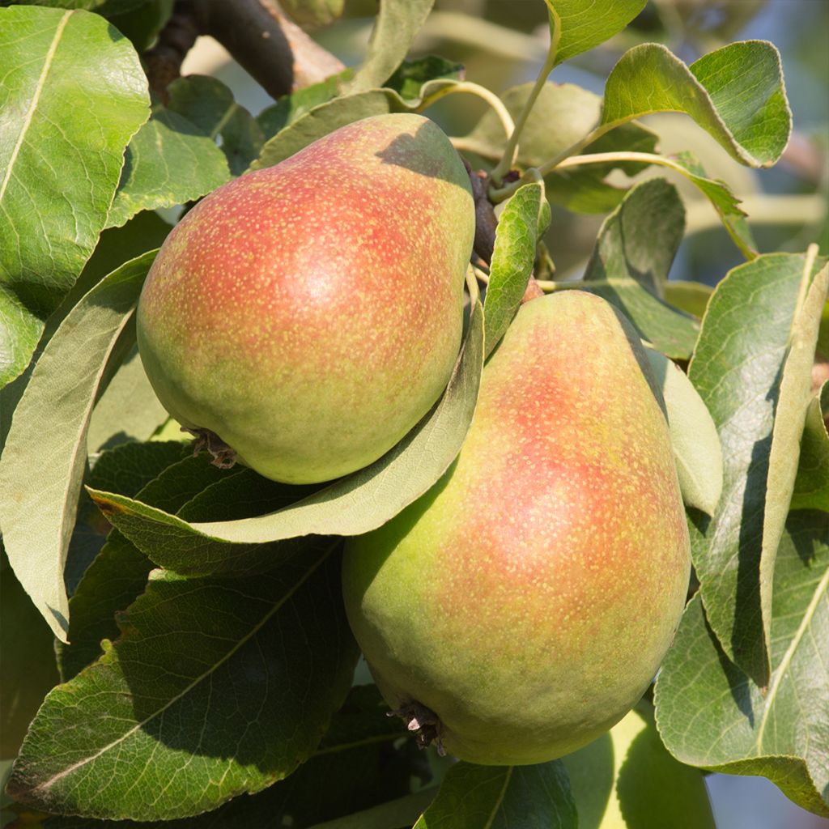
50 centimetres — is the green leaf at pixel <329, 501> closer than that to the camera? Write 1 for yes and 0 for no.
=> 1
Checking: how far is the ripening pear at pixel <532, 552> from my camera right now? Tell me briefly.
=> 30.9 centimetres or so.
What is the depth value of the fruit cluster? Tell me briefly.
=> That's 30.6 centimetres.
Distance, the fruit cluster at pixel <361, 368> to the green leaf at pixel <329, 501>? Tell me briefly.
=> Estimated: 3.0 centimetres.
